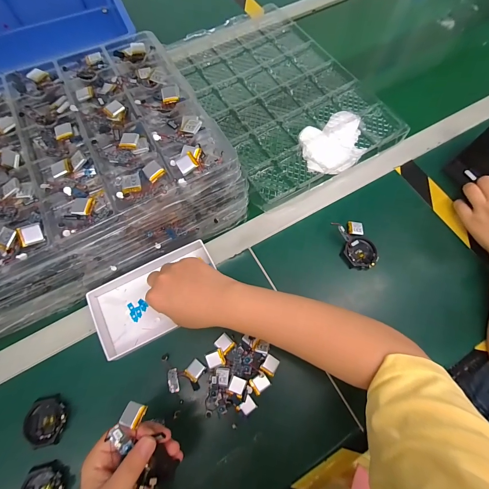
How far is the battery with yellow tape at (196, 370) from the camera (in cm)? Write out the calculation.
Endpoints: (202, 363), (189, 378)
True size ≈ 2.6 cm
Size in pixels = √((202 - 189)² + (378 - 363)²) = 20 px
Focal length ≈ 280 px
Distance from the camera = focal length · true size / size in pixels = 280 · 2.6 / 20 = 36.4 cm
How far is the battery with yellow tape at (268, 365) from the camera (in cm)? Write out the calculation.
Endpoints: (274, 357), (264, 373)
True size ≈ 2.6 cm
Size in pixels = √((274 - 264)² + (373 - 357)²) = 19 px
Distance from the camera = focal length · true size / size in pixels = 280 · 2.6 / 19 = 38.3 cm
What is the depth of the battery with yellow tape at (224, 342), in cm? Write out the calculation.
Endpoints: (218, 337), (231, 350)
True size ≈ 2.4 cm
Size in pixels = √((231 - 218)² + (350 - 337)²) = 18 px
Distance from the camera = focal length · true size / size in pixels = 280 · 2.4 / 18 = 37.3 cm
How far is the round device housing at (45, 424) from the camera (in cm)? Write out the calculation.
Endpoints: (45, 397), (45, 446)
True size ≈ 6.2 cm
Size in pixels = 446 - 397 = 49 px
Distance from the camera = focal length · true size / size in pixels = 280 · 6.2 / 49 = 35.4 cm
